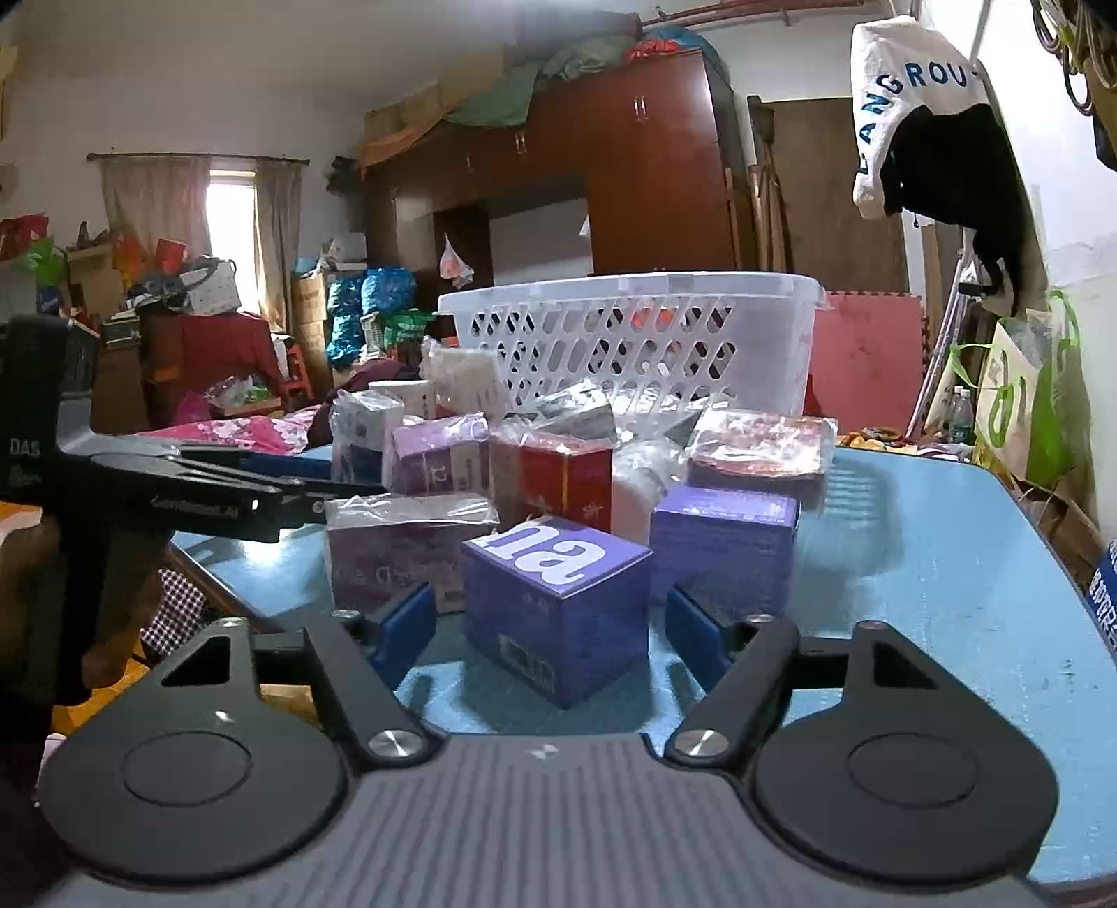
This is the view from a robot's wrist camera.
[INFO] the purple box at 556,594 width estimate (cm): 5.7
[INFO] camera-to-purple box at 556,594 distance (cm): 12.9
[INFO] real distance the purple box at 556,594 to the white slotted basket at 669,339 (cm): 20.3
